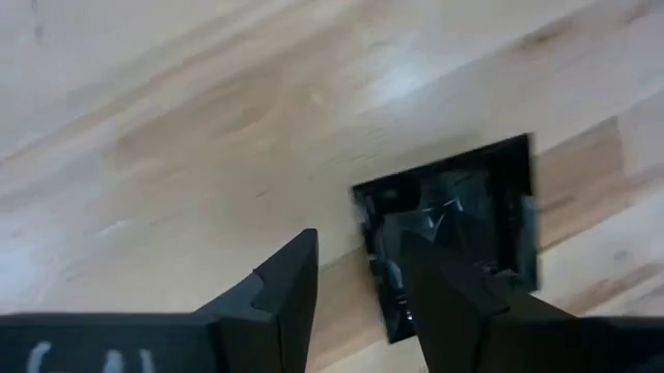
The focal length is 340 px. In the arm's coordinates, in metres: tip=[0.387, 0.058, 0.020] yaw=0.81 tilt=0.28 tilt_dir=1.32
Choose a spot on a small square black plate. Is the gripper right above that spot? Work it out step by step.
Small square black plate: pixel (460, 200)
Going straight down, the gripper lands at: (353, 234)
Error right in the picture ≈ 0.036 m
Error up in the picture ≈ 0.013 m
Picture right, in the arm's axes = (cos(yaw), sin(yaw)) = (cos(0.81), sin(0.81)) = (0.689, 0.724)
Picture up, in the arm's axes = (-sin(yaw), cos(yaw)) = (-0.724, 0.689)
Move = error right * picture right + error up * picture up = 0.036 * (0.689, 0.724) + 0.013 * (-0.724, 0.689) = (0.015, 0.035) m
Goal = tip + move = (0.387, 0.058) + (0.015, 0.035) = (0.402, 0.093) m
Length of the move = sqrt(0.015^2 + 0.035^2) = 0.038 m
Lined up (within 0.02 m)? 0.038 >= 0.02, so no
